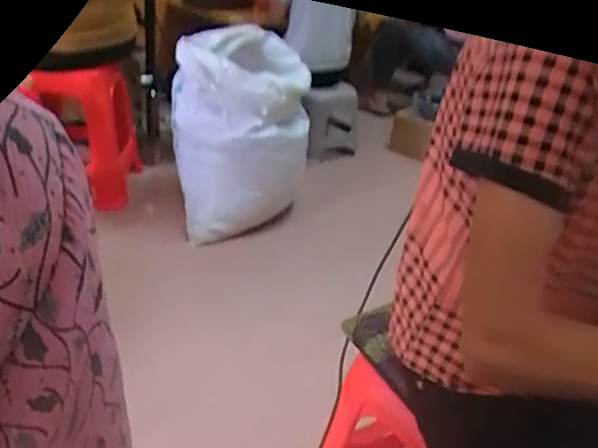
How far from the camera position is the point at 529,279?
0.72 m

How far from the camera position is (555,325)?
0.52 meters

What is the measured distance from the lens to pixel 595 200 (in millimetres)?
574

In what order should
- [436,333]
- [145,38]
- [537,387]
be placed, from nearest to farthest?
[537,387] < [436,333] < [145,38]

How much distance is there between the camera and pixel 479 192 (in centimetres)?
63.5

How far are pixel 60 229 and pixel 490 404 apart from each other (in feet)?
1.86

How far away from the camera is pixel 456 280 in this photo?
2.226 ft

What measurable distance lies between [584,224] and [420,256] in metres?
0.19

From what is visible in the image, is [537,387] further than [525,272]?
No

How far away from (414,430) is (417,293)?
8.83 inches

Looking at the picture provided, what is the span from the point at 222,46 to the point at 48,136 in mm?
1717

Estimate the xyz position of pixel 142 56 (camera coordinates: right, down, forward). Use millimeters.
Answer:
(-616, -662, 2398)

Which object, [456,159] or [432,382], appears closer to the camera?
[456,159]

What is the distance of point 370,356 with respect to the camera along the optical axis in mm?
838

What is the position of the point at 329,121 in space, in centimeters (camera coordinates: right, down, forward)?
(12.3, -41.2, 243.9)

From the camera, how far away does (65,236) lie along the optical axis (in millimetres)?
230

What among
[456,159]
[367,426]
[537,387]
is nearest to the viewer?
[537,387]

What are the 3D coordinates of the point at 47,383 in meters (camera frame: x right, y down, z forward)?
(-0.101, 0.064, 0.244)

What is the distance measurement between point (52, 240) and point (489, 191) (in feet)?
1.55

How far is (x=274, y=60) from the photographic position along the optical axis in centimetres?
189.2

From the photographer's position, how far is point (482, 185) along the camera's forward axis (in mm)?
613

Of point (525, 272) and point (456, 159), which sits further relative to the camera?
point (525, 272)

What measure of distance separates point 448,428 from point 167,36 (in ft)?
5.96
